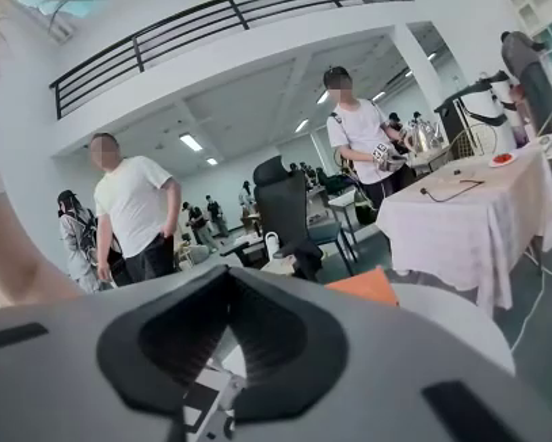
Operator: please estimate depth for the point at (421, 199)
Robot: Roughly 0.847m.
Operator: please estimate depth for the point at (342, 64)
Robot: Roughly 3.116m.
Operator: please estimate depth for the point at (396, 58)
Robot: Roughly 3.495m.
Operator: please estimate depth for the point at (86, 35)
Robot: Roughly 1.501m.
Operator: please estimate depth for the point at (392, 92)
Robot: Roughly 5.076m.
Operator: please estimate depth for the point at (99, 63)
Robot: Roughly 1.677m.
